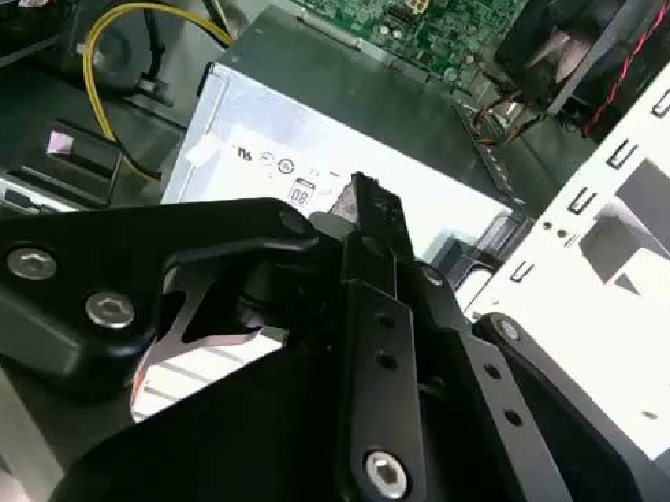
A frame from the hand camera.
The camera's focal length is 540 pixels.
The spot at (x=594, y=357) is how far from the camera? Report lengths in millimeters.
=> Roughly 479 millimeters.
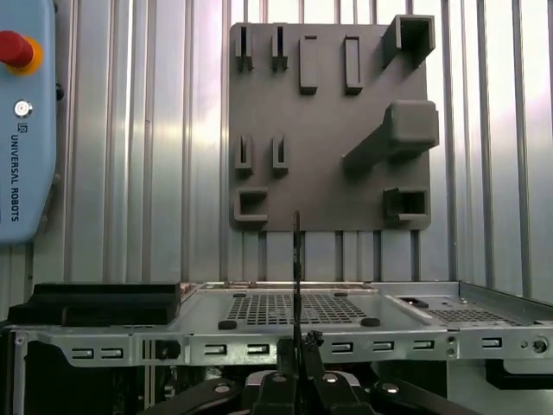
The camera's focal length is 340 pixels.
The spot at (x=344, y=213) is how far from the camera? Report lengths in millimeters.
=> Roughly 350 millimeters.
